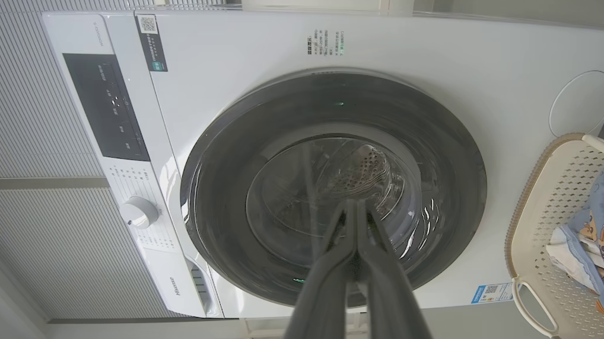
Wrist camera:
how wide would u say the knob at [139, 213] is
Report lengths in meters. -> Approximately 0.049 m.
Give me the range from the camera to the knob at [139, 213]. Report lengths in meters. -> Approximately 0.470 m.
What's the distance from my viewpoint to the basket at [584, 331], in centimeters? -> Approximately 42.6 cm.
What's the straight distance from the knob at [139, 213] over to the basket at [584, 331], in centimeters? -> Approximately 71.5 cm.
